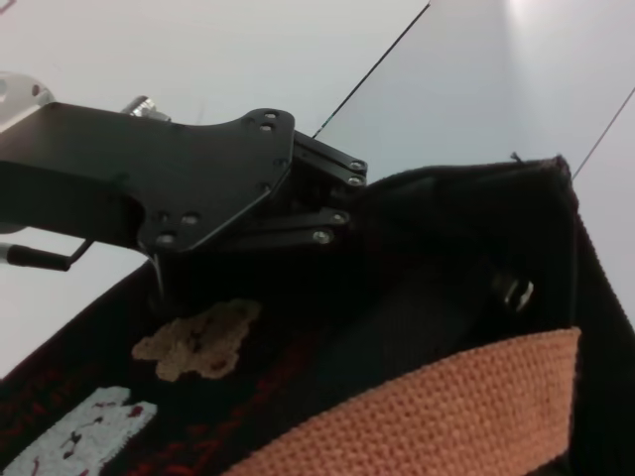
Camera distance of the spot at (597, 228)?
Close to 26.0in.
